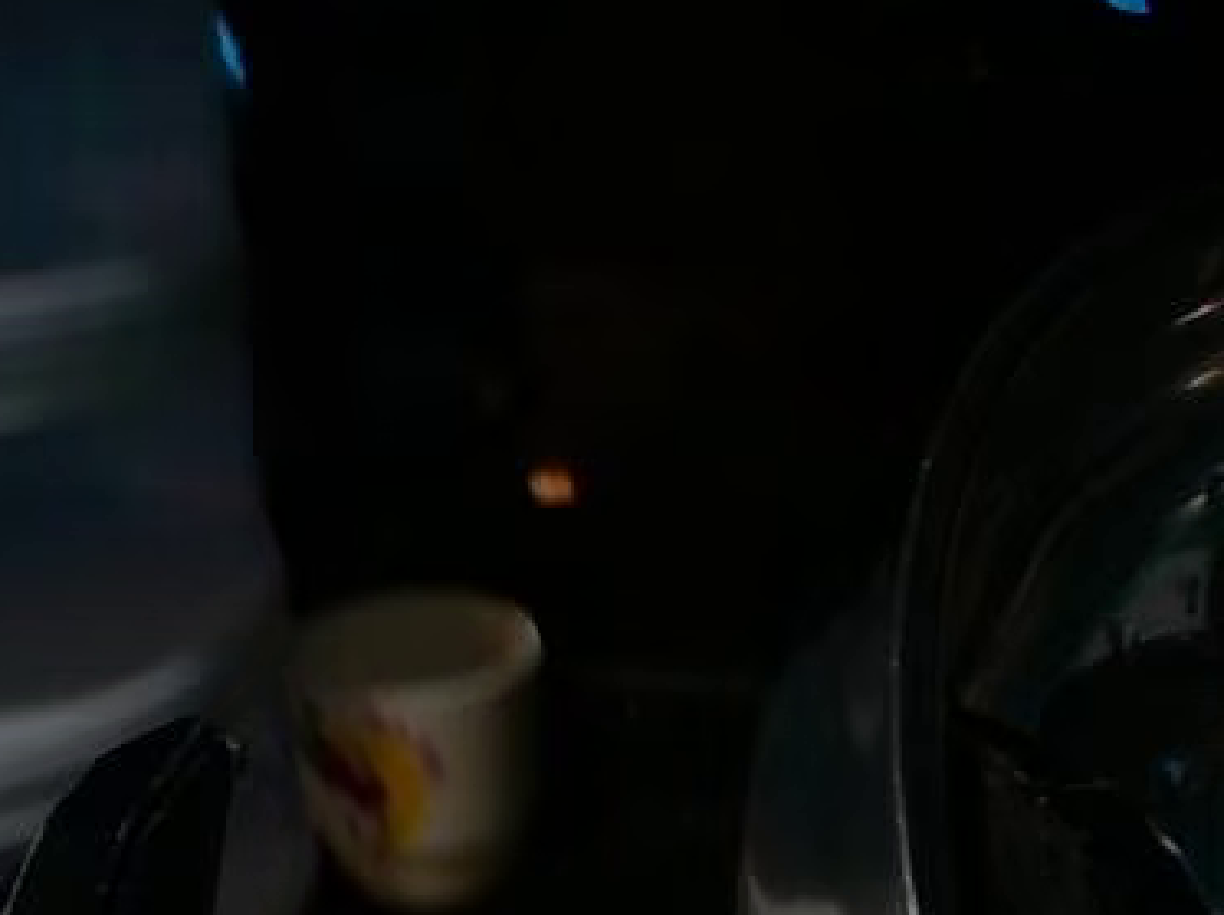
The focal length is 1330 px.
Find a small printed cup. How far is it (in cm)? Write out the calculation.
Pixel: (415, 739)
Edges: (293, 735), (527, 761)
Size in pixels = √((527 − 293)² + (761 − 735)²) = 235 px
Physical size ≈ 7.6 cm
Distance from the camera = focal length × physical size / size in pixels = 1330 × 7.6 / 235 = 43.0 cm
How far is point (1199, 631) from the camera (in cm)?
15.3
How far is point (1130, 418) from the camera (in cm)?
13.6
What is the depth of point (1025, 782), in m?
0.086
